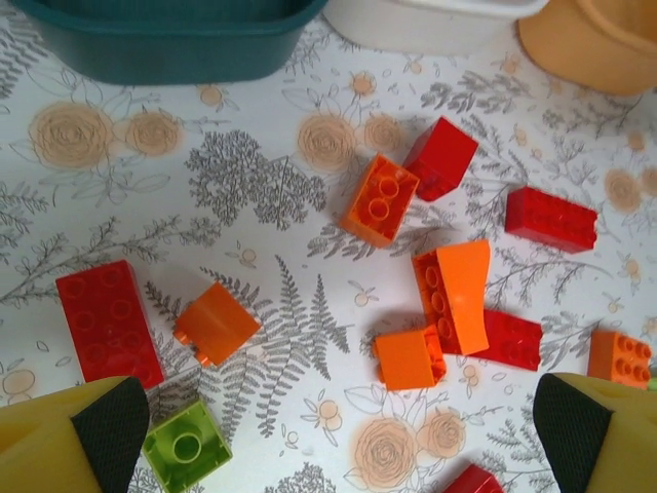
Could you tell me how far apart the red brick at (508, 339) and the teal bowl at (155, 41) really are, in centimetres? roughly 25.6cm
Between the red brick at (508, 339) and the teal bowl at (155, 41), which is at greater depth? the red brick
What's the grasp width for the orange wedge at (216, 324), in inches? roughly 1.3in
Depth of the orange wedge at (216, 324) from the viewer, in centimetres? roughly 19.4cm
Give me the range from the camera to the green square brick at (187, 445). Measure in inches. roughly 7.4in
